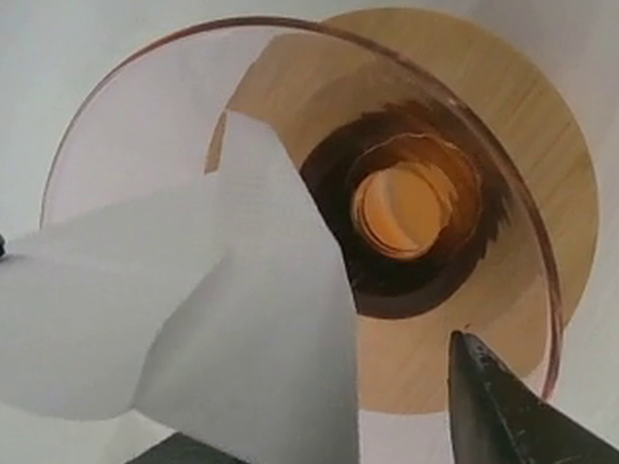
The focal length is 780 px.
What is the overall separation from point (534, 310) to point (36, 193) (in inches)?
12.58

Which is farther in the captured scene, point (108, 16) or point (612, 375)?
point (108, 16)

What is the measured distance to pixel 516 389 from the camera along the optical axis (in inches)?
4.14

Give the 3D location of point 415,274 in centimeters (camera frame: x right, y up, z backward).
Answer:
(3.3, -1.3, -23.9)

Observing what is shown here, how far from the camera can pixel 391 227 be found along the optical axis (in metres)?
0.243

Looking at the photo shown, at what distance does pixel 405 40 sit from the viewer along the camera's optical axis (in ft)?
0.763

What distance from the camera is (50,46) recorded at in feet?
1.438

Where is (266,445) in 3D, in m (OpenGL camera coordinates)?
(-0.005, -0.025, -0.089)

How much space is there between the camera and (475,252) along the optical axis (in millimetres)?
231

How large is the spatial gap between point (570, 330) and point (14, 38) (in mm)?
338

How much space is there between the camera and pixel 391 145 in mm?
238

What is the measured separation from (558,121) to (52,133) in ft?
1.019

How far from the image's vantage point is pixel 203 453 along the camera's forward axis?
8.9 centimetres

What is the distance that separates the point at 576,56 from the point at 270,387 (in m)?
0.279

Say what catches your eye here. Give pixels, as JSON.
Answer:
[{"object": "dripper", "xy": [122, 106]}, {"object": "filter", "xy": [201, 314]}]

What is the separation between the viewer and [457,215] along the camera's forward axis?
0.234 m
